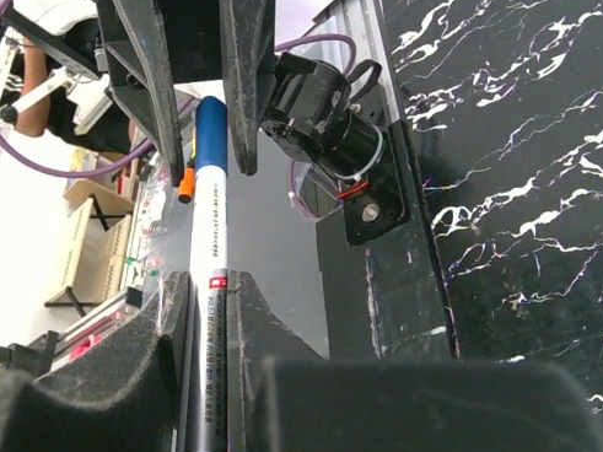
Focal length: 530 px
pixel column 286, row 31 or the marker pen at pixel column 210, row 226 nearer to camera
marker pen at pixel column 210, row 226
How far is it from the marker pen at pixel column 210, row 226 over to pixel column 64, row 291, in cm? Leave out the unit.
231.9
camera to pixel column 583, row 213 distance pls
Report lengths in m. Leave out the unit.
0.397
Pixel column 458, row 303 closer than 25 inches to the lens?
yes
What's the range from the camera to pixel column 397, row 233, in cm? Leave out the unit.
51.4
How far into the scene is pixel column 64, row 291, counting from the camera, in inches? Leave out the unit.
87.3
